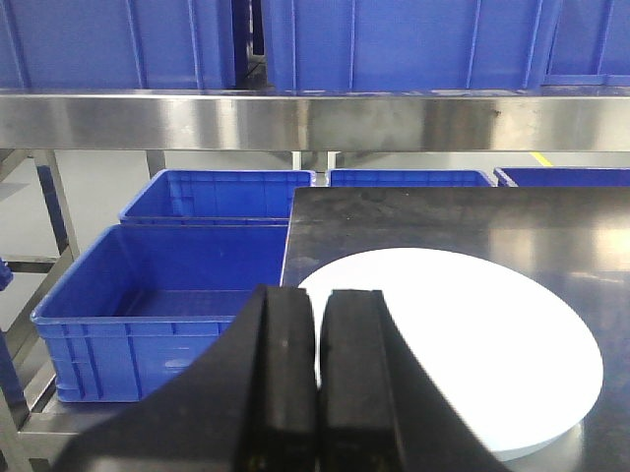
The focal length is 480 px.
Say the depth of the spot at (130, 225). 102.5cm
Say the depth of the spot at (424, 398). 7.7cm
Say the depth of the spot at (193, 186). 126.6cm
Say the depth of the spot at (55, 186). 136.4cm
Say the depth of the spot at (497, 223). 47.0cm
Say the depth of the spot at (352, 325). 9.5cm
